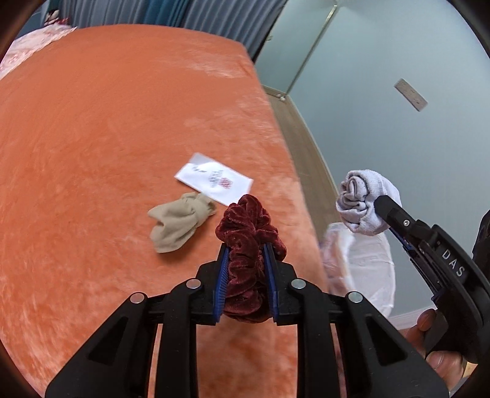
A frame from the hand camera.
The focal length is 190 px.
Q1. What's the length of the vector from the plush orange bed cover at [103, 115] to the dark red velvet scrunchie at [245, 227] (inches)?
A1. About 15.0 in.

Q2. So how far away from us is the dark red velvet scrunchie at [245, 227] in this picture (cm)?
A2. About 12.6 cm.

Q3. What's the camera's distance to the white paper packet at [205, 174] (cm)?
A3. About 29.1 cm.

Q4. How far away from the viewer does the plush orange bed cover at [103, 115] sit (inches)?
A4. About 10.9 in.

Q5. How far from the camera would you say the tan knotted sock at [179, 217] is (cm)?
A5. About 22.3 cm.

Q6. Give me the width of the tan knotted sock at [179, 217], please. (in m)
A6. About 0.050 m.

